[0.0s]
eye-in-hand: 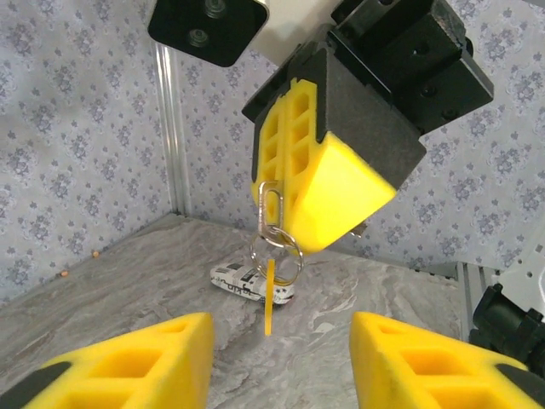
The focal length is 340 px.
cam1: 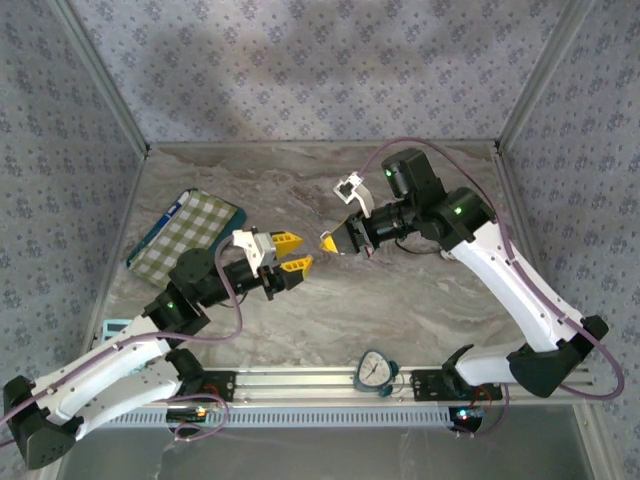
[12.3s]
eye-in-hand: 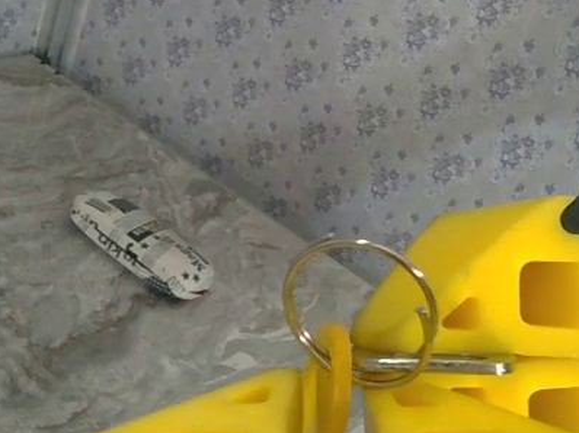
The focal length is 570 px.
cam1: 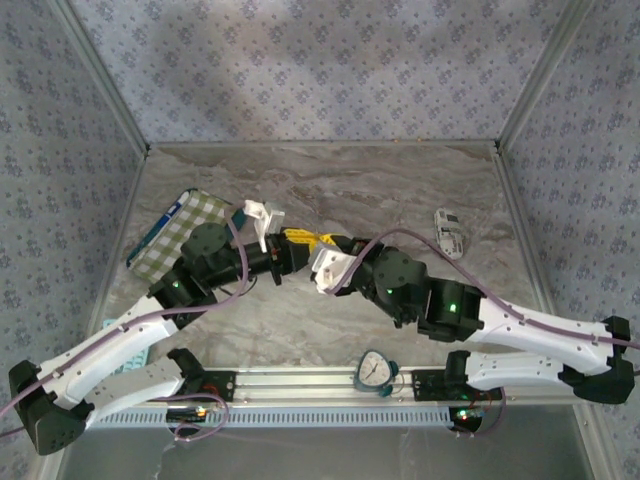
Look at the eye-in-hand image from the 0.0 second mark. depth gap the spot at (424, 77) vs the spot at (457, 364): 6.9 centimeters
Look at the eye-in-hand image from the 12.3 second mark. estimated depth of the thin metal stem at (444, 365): 8.5 centimeters
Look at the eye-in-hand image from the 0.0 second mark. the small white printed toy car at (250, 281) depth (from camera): 58.2 centimeters
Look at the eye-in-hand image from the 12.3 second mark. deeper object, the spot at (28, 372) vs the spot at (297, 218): the spot at (297, 218)
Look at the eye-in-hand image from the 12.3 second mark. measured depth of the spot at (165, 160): 76.0 centimeters
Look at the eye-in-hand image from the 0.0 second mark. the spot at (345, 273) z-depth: 67.1 centimeters
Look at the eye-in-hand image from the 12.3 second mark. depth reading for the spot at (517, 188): 68.9 centimeters
